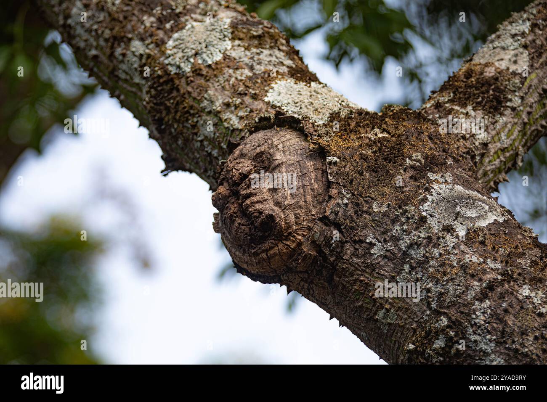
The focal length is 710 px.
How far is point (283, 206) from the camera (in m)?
0.55
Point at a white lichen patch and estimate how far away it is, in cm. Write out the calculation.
Position in the image: (309, 100)
Edges: (267, 93), (358, 108)
Apparent size = sqrt((358 - 267)^2 + (108 - 93)^2) = 92 px
Physical size: about 8.2 cm
Depth = focal length * physical size / apparent size = 710 * 8.2 / 92 = 63.3 cm
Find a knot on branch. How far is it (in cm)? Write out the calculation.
Position in the image: (271, 203)
Edges: (260, 280), (282, 128)
Apparent size = sqrt((282 - 260)^2 + (280 - 128)^2) = 154 px
Physical size: about 12.2 cm
Depth = focal length * physical size / apparent size = 710 * 12.2 / 154 = 56.2 cm
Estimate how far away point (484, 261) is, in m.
0.52
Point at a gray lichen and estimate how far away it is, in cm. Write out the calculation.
Position in the image: (458, 207)
Edges: (427, 198), (503, 219)
Apparent size = sqrt((503 - 427)^2 + (219 - 198)^2) = 79 px
Physical size: about 6.1 cm
Depth = focal length * physical size / apparent size = 710 * 6.1 / 79 = 54.8 cm
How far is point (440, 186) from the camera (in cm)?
56.0
